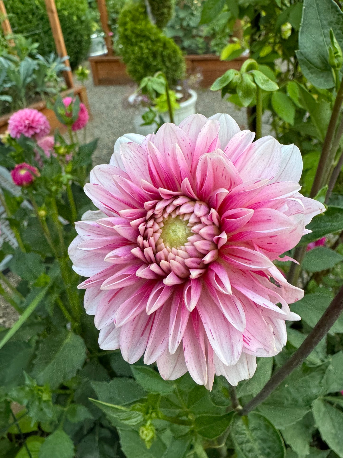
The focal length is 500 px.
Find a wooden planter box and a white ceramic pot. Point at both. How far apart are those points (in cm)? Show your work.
Wooden planter box: pixel (194, 65), depth ≈ 435.3 cm
White ceramic pot: pixel (177, 115), depth ≈ 326.9 cm
Difference in the image plane ≈ 69.8 cm
Depth difference = 435.3 - 326.9 = 108.4 cm
Straight-line distance = sqrt(difference in the image plane^2 + depth difference^2) = sqrt(69.8^2 + 108.4^2) = 128.9 cm
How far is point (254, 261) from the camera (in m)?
0.641
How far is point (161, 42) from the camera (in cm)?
331.5
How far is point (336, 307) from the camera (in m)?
0.558
